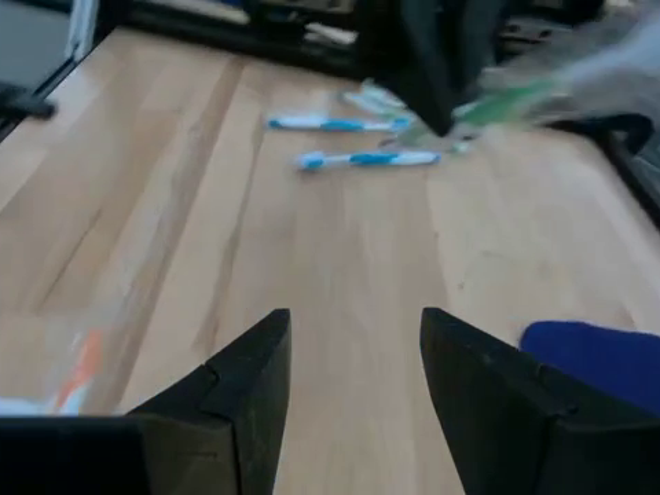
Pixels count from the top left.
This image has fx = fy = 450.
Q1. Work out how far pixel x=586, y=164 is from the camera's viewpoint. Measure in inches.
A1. 24.9 inches

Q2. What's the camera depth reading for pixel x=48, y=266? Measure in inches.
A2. 12.4 inches

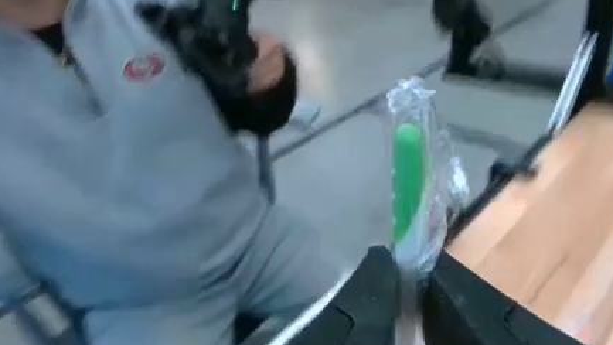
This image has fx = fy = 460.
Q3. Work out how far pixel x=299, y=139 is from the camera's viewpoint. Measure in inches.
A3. 106.7 inches

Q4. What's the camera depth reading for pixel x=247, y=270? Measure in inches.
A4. 34.7 inches

